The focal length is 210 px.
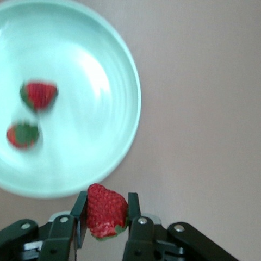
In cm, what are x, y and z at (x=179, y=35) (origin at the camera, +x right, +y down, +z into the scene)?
(5.5, -10.7, 23.8)

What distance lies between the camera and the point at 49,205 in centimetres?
24.2

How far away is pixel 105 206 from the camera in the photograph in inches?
5.11

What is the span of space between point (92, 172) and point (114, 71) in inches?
4.38

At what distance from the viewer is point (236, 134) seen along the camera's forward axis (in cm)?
25.2

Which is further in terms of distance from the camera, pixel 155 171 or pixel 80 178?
pixel 155 171

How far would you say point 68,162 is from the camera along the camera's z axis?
234 mm

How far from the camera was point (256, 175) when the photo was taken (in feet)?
0.844

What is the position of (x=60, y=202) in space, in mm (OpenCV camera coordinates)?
(-82, 85, 243)

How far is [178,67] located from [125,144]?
0.349ft

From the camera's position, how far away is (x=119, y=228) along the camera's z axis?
12.3 centimetres

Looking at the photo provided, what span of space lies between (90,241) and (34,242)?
0.165 metres

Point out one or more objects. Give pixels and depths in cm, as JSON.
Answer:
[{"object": "strawberry", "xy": [106, 210], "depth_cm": 12.7}]

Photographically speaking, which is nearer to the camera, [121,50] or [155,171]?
[121,50]

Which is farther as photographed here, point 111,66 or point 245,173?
point 245,173

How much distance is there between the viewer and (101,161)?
0.753ft

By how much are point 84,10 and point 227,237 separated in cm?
30.5

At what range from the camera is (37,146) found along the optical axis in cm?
23.2
